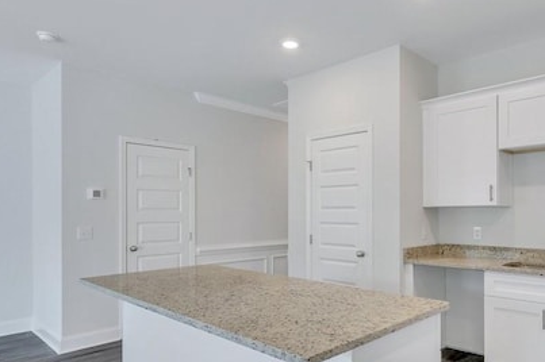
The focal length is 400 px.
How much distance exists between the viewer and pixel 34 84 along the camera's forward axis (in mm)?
4862

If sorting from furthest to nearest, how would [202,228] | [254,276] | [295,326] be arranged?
[202,228]
[254,276]
[295,326]

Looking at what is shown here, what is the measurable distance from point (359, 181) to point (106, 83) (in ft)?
8.90

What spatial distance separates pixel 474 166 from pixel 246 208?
3.02m

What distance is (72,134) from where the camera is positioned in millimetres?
4156

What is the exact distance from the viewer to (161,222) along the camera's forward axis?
15.2 ft

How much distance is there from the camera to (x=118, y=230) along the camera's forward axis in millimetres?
4336

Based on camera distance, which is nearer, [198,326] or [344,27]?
[198,326]

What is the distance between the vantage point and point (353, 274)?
11.7 ft

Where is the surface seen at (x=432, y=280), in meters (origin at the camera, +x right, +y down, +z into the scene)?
(1.44, 0.89, 3.39)

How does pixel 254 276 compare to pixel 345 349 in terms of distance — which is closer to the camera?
pixel 345 349

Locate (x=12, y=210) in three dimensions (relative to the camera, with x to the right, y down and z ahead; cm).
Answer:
(-272, 34, 475)

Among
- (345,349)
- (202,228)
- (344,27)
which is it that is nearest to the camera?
(345,349)

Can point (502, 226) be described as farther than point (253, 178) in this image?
No

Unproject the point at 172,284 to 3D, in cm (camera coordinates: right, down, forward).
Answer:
(-56, 61, 240)

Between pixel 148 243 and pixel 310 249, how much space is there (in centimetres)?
178

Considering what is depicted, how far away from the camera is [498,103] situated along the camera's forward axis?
3.01 m

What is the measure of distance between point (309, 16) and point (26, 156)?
3595mm

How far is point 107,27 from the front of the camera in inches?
130

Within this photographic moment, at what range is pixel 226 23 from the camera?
312 cm

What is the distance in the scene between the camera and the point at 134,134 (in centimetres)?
454

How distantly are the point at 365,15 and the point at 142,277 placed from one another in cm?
230

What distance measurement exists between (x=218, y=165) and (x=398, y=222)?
259 cm
